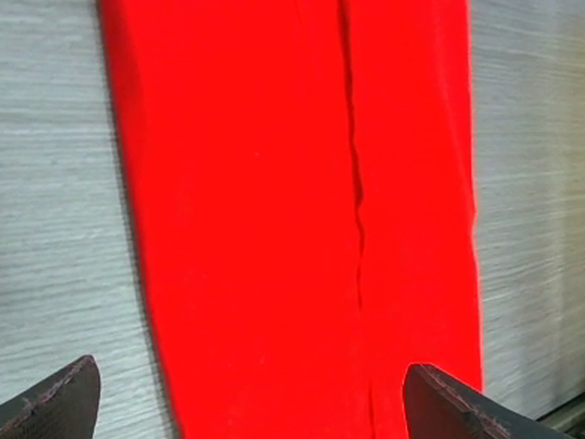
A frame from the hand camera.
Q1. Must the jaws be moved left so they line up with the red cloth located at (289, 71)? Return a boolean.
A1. false

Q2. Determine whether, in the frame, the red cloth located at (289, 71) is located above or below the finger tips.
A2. above

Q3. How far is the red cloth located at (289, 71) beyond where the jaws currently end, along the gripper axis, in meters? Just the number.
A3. 0.175

